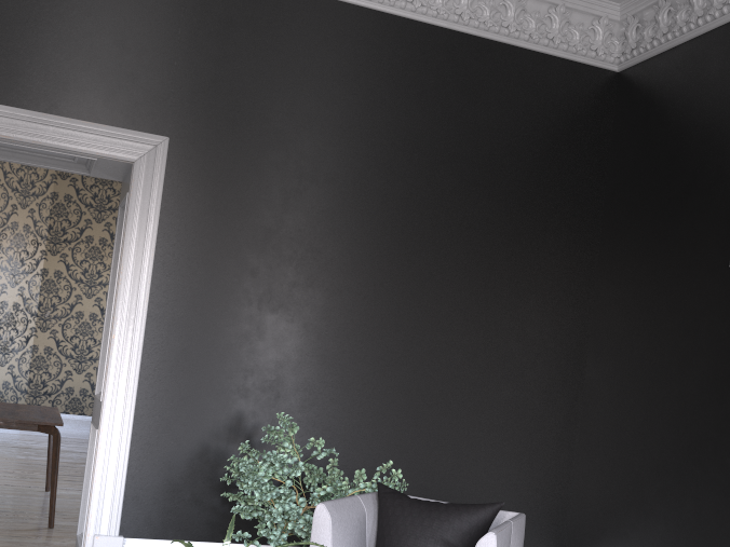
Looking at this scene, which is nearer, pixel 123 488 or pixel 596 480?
pixel 123 488

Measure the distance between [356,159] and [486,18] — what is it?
1222 mm

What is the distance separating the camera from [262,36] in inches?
220

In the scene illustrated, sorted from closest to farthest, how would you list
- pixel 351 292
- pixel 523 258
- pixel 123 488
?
pixel 123 488 → pixel 351 292 → pixel 523 258

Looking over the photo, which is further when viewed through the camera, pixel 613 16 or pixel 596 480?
pixel 613 16

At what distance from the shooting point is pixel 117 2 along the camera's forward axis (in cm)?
533

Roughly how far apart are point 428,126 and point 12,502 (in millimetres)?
4655

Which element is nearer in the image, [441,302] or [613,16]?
[441,302]

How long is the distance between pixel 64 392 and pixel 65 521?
6.84 m

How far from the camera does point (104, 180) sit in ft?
46.2

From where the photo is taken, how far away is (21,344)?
44.1 ft

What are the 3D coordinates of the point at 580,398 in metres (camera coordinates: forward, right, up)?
(6.12, 1.39, -0.81)

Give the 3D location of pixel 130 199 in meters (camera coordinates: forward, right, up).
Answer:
(5.28, -1.28, 0.40)

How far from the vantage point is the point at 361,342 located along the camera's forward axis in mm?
5653

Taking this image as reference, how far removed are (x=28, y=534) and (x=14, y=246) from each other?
759 centimetres

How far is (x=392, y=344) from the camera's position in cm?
572

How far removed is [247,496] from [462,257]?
6.58ft

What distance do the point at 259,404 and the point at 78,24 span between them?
228cm

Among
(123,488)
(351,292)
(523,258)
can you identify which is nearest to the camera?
(123,488)

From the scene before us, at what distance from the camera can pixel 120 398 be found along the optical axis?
518cm

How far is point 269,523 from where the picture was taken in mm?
4438

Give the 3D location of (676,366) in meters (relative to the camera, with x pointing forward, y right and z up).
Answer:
(5.28, 1.74, -0.52)

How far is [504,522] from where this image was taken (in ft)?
13.0
